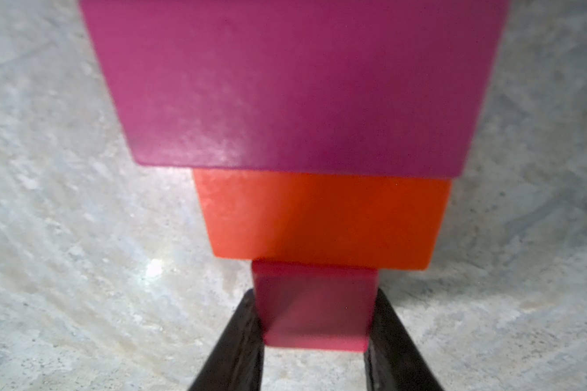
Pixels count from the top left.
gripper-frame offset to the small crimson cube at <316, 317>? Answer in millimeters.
2 mm to the right, 14 mm up and 7 mm back.
